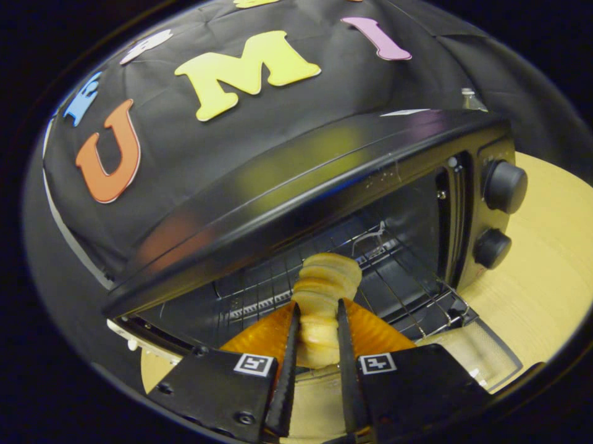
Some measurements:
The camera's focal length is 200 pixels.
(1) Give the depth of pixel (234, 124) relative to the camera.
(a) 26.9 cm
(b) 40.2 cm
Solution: b
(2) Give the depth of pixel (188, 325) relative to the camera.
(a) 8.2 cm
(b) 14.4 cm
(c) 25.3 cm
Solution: b
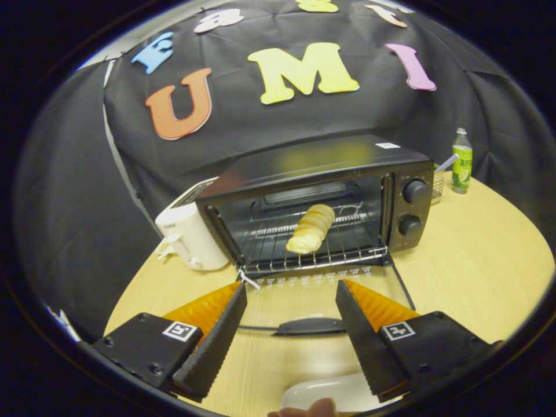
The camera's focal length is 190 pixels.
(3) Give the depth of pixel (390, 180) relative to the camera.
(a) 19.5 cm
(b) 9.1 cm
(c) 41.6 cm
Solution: a
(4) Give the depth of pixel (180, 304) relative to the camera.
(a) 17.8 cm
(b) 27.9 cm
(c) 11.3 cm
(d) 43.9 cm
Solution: b
